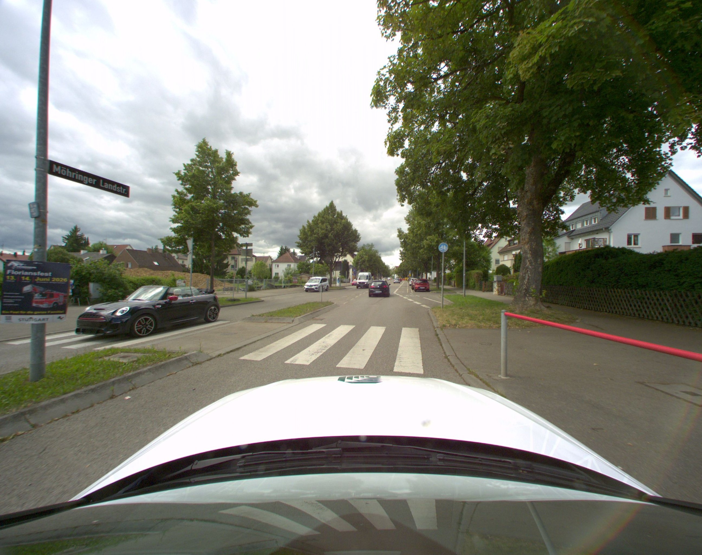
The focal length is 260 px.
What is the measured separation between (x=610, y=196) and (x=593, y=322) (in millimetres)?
8547

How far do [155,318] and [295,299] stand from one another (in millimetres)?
12823

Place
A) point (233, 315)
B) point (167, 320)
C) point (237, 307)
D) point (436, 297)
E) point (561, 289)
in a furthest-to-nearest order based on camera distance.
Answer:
point (436, 297), point (237, 307), point (561, 289), point (233, 315), point (167, 320)

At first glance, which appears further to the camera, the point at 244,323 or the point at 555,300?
the point at 555,300

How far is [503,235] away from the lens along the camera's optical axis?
15.4 meters

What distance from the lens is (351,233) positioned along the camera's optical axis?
131ft

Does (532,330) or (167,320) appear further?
(167,320)

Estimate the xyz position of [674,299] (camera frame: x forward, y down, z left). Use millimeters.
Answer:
(7099, 637, -8611)

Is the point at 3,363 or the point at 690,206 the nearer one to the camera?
the point at 3,363

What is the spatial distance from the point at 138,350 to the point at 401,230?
30202 mm

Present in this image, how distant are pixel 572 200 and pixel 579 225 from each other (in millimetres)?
25490

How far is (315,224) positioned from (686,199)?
1603 inches

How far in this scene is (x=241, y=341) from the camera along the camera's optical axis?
21.1 ft

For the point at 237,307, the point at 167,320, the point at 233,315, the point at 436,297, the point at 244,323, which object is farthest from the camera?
the point at 436,297

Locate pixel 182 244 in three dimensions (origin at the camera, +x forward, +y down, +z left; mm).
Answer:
(14491, -1690, 9555)

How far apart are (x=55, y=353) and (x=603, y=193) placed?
66.4ft

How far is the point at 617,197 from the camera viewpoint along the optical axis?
1191 cm

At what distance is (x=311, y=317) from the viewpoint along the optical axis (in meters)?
10.3

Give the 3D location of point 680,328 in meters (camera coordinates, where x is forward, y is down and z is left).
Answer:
(6.50, 1.27, -8.03)

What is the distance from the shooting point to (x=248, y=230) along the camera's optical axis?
17933 millimetres

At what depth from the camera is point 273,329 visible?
26.4 feet

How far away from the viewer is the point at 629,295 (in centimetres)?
865

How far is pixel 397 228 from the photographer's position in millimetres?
32729
